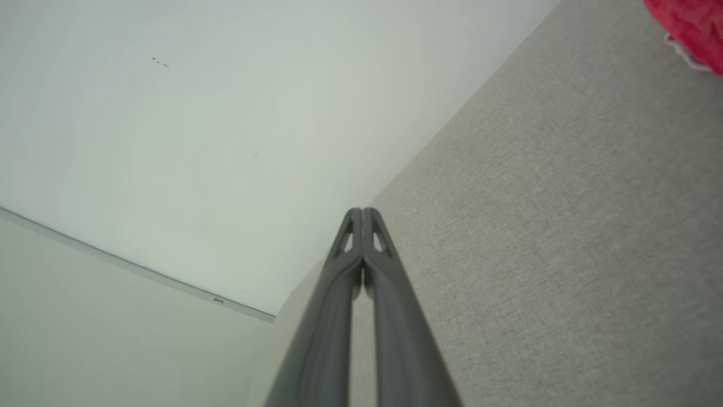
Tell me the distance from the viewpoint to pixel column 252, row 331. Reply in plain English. 1.028 metres, roughly.
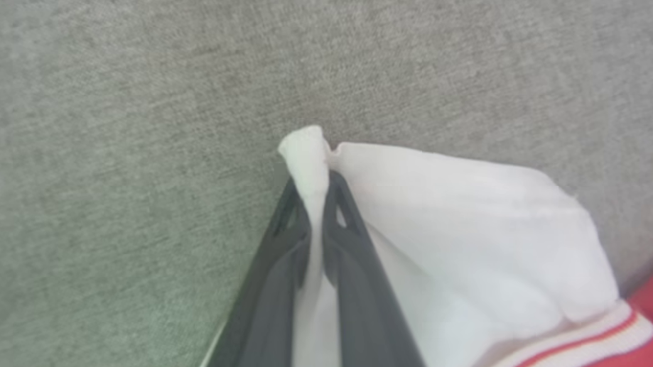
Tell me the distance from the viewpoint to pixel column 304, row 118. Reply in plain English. 0.106 metres, roughly.
